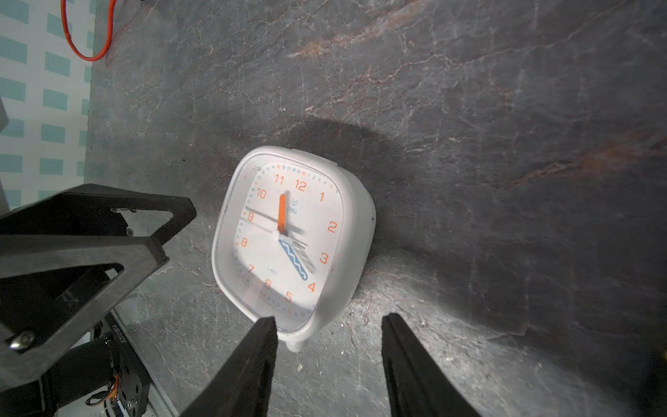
What's the left-right and up-down distance between where the gripper is pointing and the white alarm? Tell me briefly. -> 2.0 cm to the left and 1.6 cm up, roughly.
distance camera the white alarm
Tell me briefly. -> 13.3 cm, roughly.
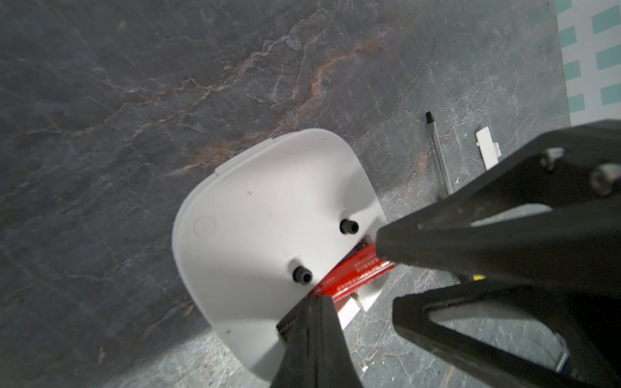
What's the left-right and up-down distance between where the gripper is pointing and the red battery? Tell me briefly. -> 2.4 cm to the right and 1.0 cm up, roughly.
distance camera the red battery
Tell me briefly. -> 10.4 cm, roughly.
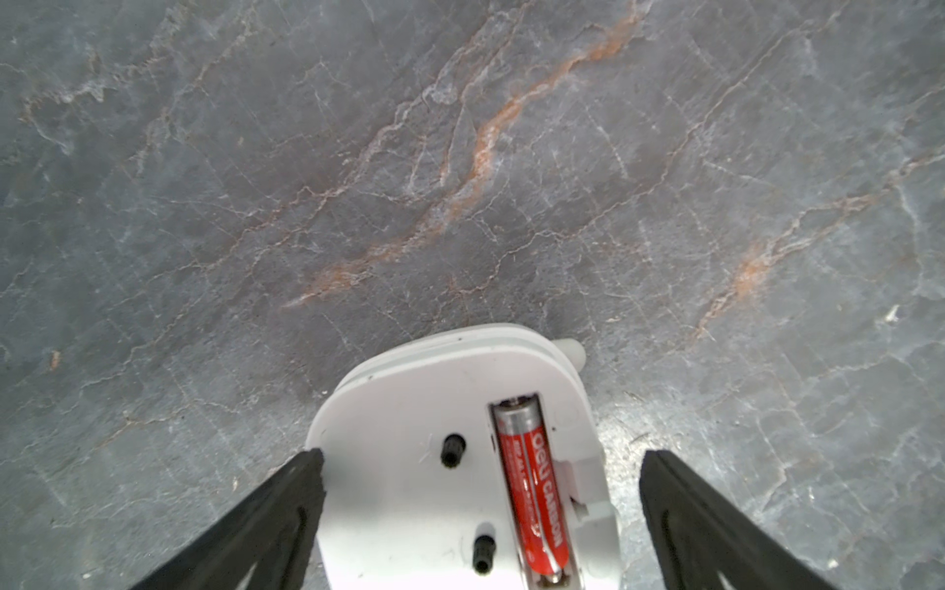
What's the left-right and up-down distance between where the gripper is pointing and the battery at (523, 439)? Tell me briefly. -> 1.3 cm to the right and 0.9 cm up, roughly.
distance camera the battery
Tell me briefly. -> 9.4 cm, roughly.
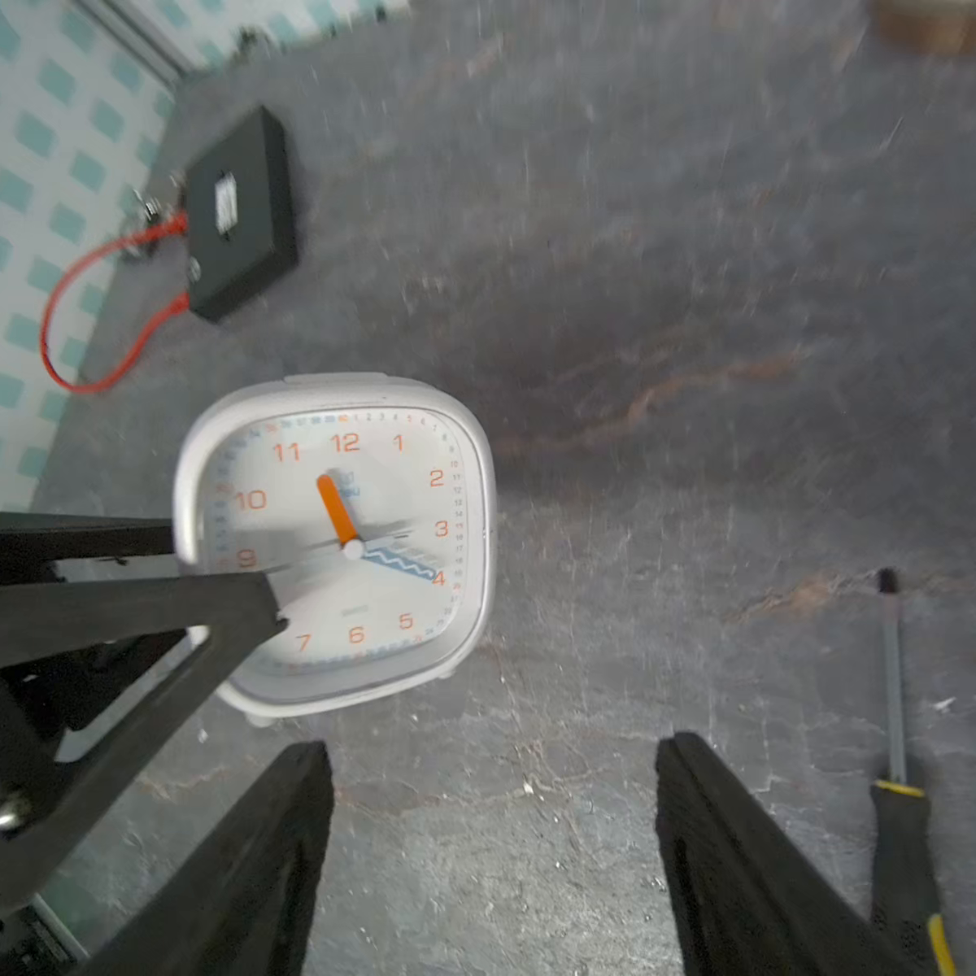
What's the left-right and up-down distance between where the gripper is pointing and the white alarm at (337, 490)? Tell me briefly. -> 5.1 cm to the left and 0.5 cm up, roughly.
distance camera the screwdriver
Tell me briefly. -> 18.5 cm, roughly.
